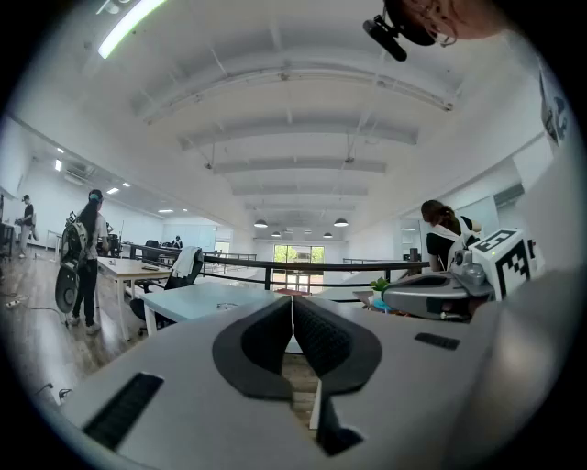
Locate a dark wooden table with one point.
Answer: I don't see a dark wooden table.
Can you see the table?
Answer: Yes.
